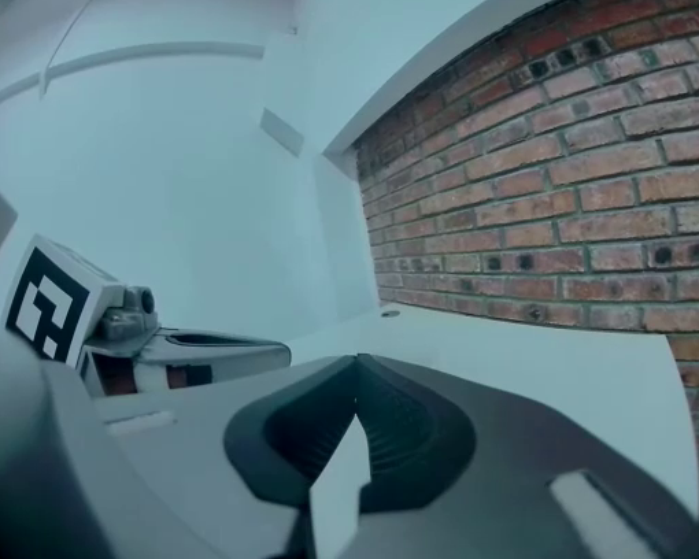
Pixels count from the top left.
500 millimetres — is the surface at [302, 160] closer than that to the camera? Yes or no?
no

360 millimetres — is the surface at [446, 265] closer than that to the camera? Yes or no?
no

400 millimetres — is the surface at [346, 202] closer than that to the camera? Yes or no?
no

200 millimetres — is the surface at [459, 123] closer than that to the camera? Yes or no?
no

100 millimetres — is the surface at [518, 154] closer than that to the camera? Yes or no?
no

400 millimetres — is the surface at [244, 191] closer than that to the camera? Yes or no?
no

